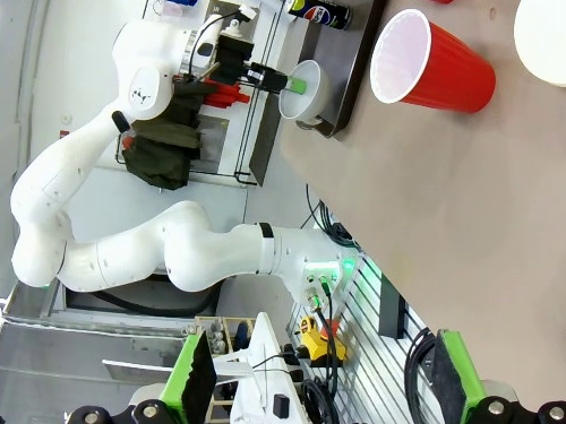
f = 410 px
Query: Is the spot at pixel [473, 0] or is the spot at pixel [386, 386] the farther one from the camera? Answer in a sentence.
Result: As for the spot at pixel [473, 0] and the spot at pixel [386, 386], the farther away is the spot at pixel [386, 386].
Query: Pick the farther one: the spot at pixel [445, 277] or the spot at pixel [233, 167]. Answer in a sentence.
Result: Out of the spot at pixel [445, 277] and the spot at pixel [233, 167], the one further from the camera is the spot at pixel [233, 167].
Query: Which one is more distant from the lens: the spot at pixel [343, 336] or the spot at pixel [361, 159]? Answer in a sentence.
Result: Between the spot at pixel [343, 336] and the spot at pixel [361, 159], the more distant from the lens is the spot at pixel [343, 336].
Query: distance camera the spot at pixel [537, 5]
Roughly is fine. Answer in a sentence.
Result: The distance between the lens and the spot at pixel [537, 5] is 27 cm.
